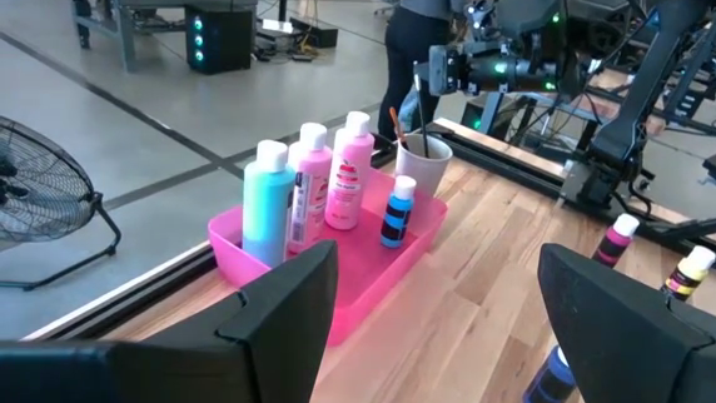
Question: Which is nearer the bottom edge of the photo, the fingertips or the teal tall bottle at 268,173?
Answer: the fingertips

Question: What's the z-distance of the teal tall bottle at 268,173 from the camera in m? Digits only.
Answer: 0.39

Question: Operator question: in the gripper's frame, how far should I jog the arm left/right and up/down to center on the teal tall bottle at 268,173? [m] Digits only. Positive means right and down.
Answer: -0.14, 0.06

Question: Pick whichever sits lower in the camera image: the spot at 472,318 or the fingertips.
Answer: the spot at 472,318

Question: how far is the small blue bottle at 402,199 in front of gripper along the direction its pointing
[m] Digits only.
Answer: 0.39

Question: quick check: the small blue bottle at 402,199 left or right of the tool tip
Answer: left

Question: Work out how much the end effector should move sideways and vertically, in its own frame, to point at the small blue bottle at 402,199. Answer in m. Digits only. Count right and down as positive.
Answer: -0.01, 0.12

